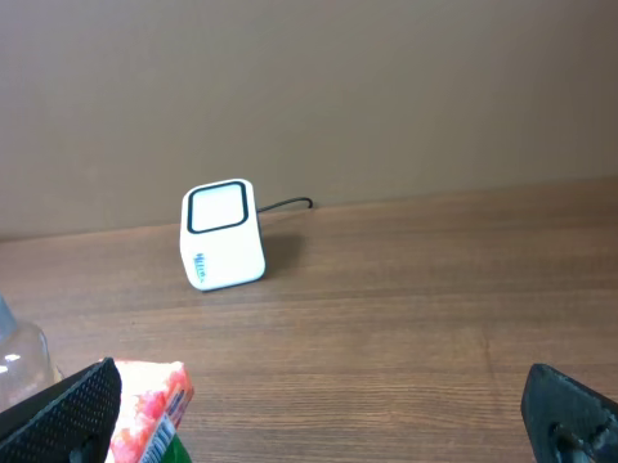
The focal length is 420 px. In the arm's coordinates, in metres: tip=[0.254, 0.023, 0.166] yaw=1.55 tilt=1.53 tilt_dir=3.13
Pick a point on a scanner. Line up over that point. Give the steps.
Scanner: pixel (223, 234)
Spot straight below the gripper: below the image
Offset right in the image ≈ -0.132 m
Offset up in the image ≈ 0.341 m
Image right, in the arm's axes = (cos(yaw), sin(yaw)) = (cos(1.55), sin(1.55)) = (0.021, 1.000)
Image up, in the arm's axes = (-sin(yaw), cos(yaw)) = (-1.000, 0.021)
Move = offset right × image right + offset up × image up = -0.132 × (0.021, 1.000) + 0.341 × (-1.000, 0.021) = (-0.344, -0.125) m
Goal = tip + move = (0.254, 0.023) + (-0.344, -0.125) = (-0.090, -0.102) m
Length of the move = √((-0.344)² + (-0.125)²) = 0.366 m
Lined up before moving (within 0.02 m)? 0.366 ≥ 0.02, so no
